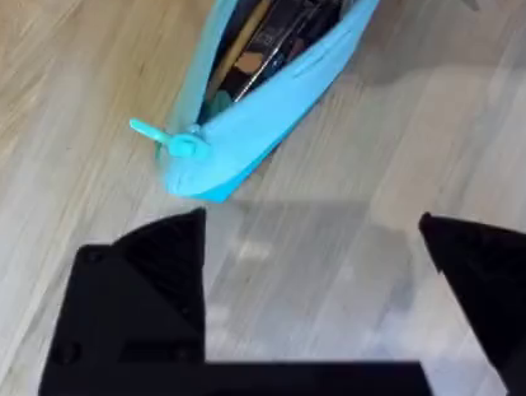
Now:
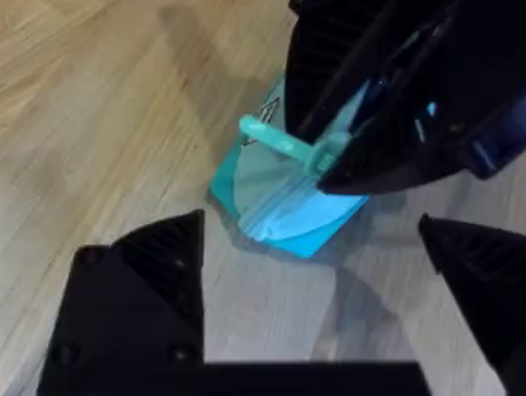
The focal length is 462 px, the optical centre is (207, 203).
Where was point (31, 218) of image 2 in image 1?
[49, 182]
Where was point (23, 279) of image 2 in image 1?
[49, 221]
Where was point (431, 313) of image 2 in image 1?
[308, 237]
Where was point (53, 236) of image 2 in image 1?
[63, 193]
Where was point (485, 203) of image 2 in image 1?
[373, 149]
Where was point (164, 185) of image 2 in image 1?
[129, 153]
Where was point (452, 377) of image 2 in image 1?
[315, 279]
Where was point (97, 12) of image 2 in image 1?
[75, 8]
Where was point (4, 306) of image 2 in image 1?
[41, 237]
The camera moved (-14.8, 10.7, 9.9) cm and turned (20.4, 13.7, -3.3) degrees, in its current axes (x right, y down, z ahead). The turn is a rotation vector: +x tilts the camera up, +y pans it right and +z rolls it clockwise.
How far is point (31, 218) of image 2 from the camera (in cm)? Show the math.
In image 1: (49, 182)
Lens distortion: small
Without the rotation = (49, 182) rotated by (-20.4, -13.7, 3.3) degrees = (-105, 346)
Disparity in x = -105 - 31 = -136 px
Pixels from centre = -105 - 207 = -312 px
Depth = (focal length * move right - pixels from centre * move ahead) / disparity = (462 * (-14.8) - (-312) * 9.9) / (-136) = (-6837.6 - (-3088.8)) / (-136) = -3748.8 / (-136) = 27.6 cm
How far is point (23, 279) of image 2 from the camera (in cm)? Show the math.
In image 1: (49, 221)
Lens distortion: small
Without the rotation = (49, 221) rotated by (-20.4, -13.7, 3.3) degrees = (-117, 395)
Disparity in x = -117 - 23 = -140 px
Pixels from centre = -117 - 207 = -324 px
Depth = (focal length * move right - pixels from centre * move ahead) / disparity = (462 * (-14.8) - (-324) * 9.9) / (-140) = (-6837.6 - (-3207.6)) / (-140) = -3630 / (-140) = 25.9 cm
